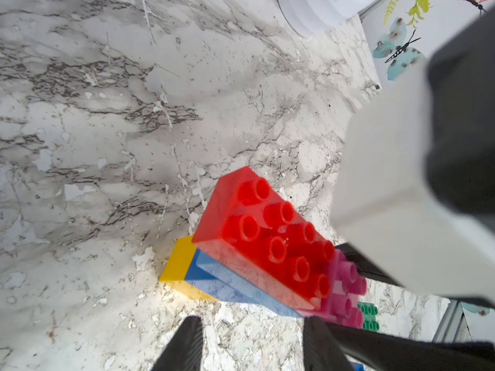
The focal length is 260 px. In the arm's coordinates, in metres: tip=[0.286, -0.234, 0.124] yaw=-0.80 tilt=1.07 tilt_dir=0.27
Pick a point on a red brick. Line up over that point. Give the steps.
Red brick: at (261, 238)
Where the gripper would land: (137, 315)
Error right in the picture ≈ -0.002 m
Error up in the picture ≈ 0.028 m
Picture right, in the arm's axes = (cos(yaw), sin(yaw)) = (cos(-0.80), sin(-0.80)) = (0.697, -0.717)
Picture up, in the arm's axes = (-sin(yaw), cos(yaw)) = (0.717, 0.697)
Move = error right · picture right + error up · picture up = -0.002 · (0.697, -0.717) + 0.028 · (0.717, 0.697) = (0.019, 0.021) m
Goal = tip + move = (0.286, -0.234) + (0.019, 0.021) = (0.305, -0.213) m
Length of the move = √(0.019² + 0.021²) = 0.028 m
Already lined up (within 0.02 m)? 0.028 ≥ 0.02, so no
